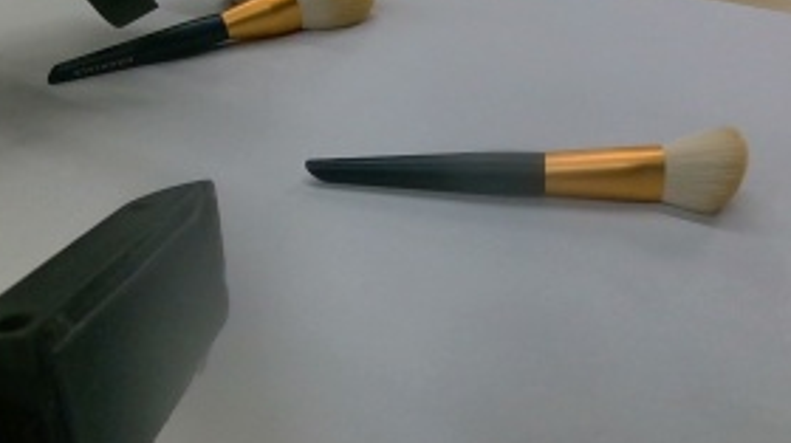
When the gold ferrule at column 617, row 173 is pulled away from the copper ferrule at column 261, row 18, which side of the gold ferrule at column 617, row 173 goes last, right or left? left
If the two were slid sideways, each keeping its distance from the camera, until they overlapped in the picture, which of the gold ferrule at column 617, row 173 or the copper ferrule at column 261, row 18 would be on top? the gold ferrule
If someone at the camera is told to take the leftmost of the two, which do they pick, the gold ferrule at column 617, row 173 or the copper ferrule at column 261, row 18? the copper ferrule
